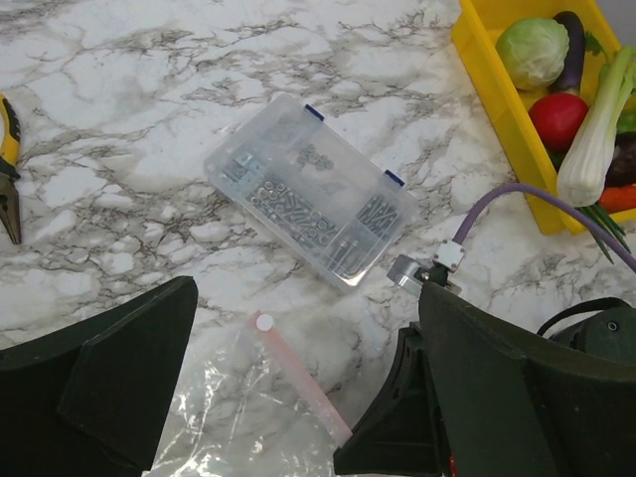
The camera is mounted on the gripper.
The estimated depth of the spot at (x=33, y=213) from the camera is 37.7cm.
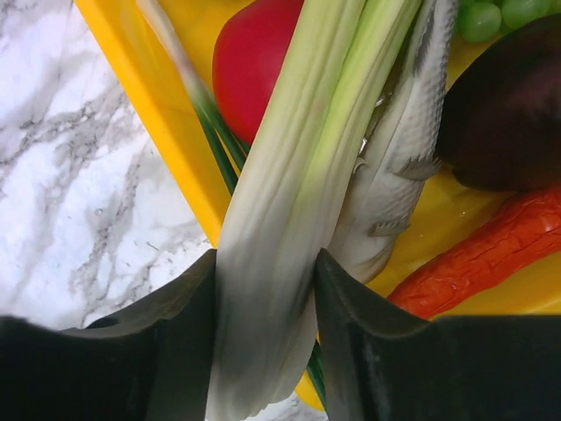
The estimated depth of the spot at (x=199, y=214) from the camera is 18.0cm.
